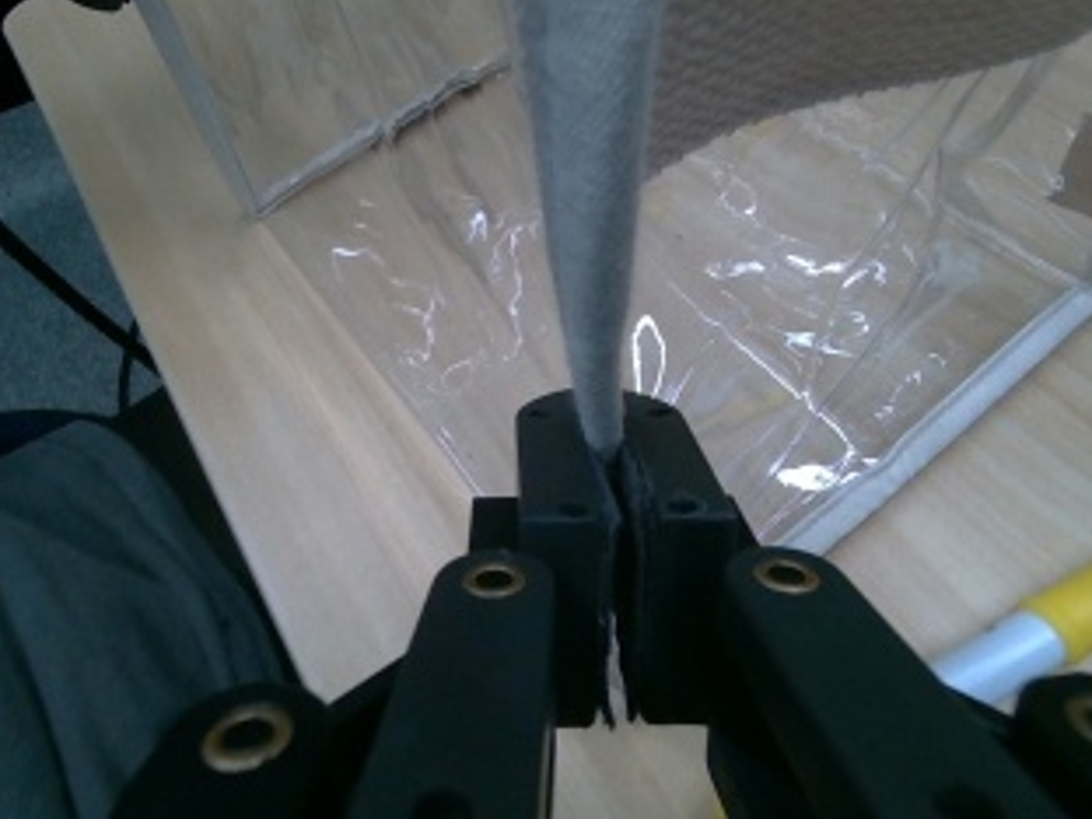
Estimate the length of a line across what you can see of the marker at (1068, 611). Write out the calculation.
Physical size ≈ 1.7 cm
Edge pixels: (1054, 585), (1091, 652)
Apparent size = √((1091 − 1054)² + (652 − 585)²) = 77 px
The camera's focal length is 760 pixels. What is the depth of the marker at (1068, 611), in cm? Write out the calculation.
Distance = focal length × physical size / apparent size = 760 × 1.7 / 77 = 16.8 cm
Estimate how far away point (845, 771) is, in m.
0.051
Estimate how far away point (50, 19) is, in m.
0.410
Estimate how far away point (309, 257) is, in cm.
29.1
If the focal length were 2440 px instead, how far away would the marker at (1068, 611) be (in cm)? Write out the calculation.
Distance = focal length × physical size / apparent size = 2440 × 1.7 / 77 = 53.9 cm
